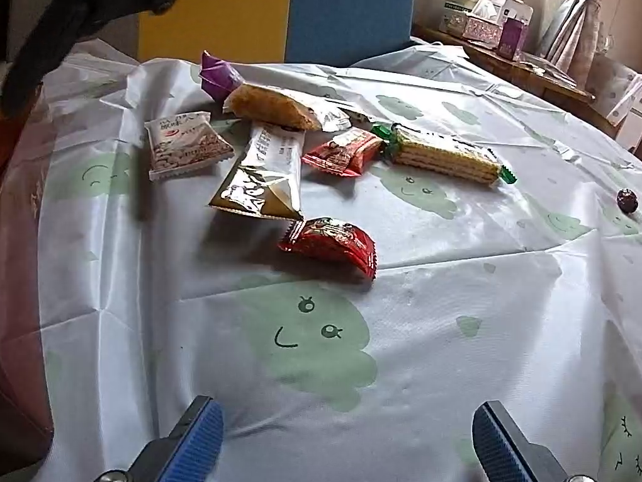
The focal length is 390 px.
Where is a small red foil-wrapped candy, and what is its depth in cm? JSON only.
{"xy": [330, 240], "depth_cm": 16.3}
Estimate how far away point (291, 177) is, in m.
0.194
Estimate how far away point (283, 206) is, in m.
0.174
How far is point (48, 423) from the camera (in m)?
0.091
